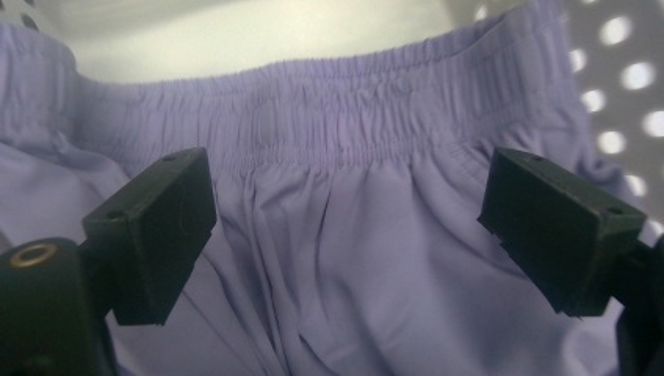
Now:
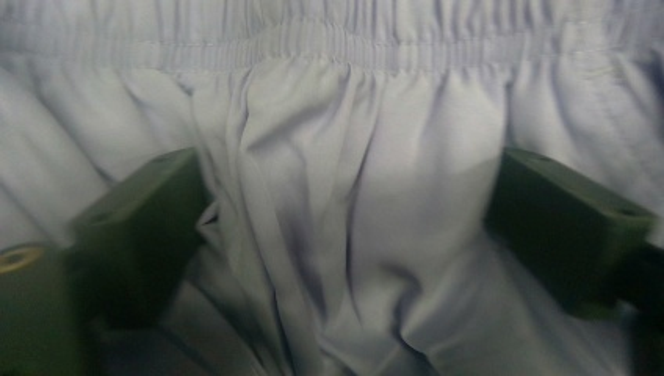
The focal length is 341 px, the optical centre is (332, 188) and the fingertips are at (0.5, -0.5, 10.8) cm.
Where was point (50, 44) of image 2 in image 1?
[136, 158]
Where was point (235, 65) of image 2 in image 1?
[244, 166]
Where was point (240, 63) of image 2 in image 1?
[247, 165]
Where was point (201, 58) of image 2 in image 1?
[221, 162]
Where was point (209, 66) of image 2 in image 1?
[226, 167]
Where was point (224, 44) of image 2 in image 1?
[236, 155]
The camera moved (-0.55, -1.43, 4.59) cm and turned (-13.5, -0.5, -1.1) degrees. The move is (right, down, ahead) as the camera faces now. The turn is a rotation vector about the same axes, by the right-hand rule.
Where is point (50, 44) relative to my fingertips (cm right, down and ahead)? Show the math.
Same point in image 1: (136, 158)
Lens distortion: small
Corrected for the turn = (136, 158) rotated by (13.5, 0.5, 1.1) degrees = (131, 70)
Parallax in x = 131 − 50 = 81 px
Pixels from centre = 131 − 332 = -201 px
Depth = (focal length × move right − pixels from centre × move ahead) ÷ parallax = (341 × (-0.55) − (-201) × 4.59) ÷ 81 = (-187.55 − (-922.59)) ÷ 81 = 735.04 ÷ 81 = 9.1 cm
Right of the camera = (x − centre x) × depth ÷ focal length = (50 − 332) × 9.1 ÷ 341 = -7.5 cm
Down from the camera = (y − centre y) × depth ÷ focal length = (44 − 188) × 9.1 ÷ 341 = -3.8 cm
Offset = (right, down, depth) − fingertips = (-7.5, -3.8, 9.1) − (0.5, -0.5, 10.8) = (-8.0, -3.3, -1.7) cm
Between the fingers? no
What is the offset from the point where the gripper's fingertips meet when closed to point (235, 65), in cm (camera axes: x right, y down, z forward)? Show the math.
Same point in image 1: (244, 166)
Lens distortion: small, but the shift is too small to rely on once the turn is undone
Estimated depth ≈ 9.7 cm
Right of the camera = (x − centre x) × depth ÷ focal length = (235 − 332) × 9.7 ÷ 341 = -2.8 cm
Down from the camera = (y − centre y) × depth ÷ focal length = (65 − 188) × 9.7 ÷ 341 = -3.5 cm
Offset = (right, down, depth) − fingertips = (-2.8, -3.5, 9.7) − (0.5, -0.5, 10.8) = (-3.3, -3.0, -1.1) cm
Between the fingers? no
